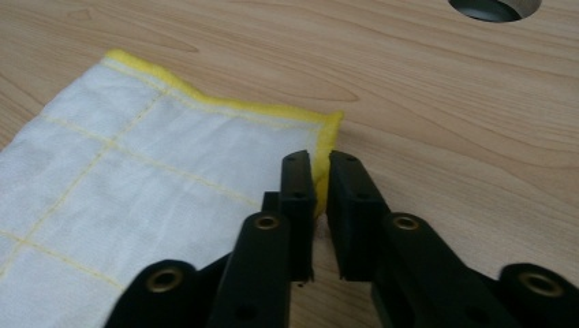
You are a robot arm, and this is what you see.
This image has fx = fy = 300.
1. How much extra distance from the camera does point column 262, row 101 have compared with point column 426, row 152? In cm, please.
About 2 cm
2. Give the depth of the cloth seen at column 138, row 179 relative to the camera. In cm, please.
About 13 cm
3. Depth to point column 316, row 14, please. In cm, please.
About 18 cm
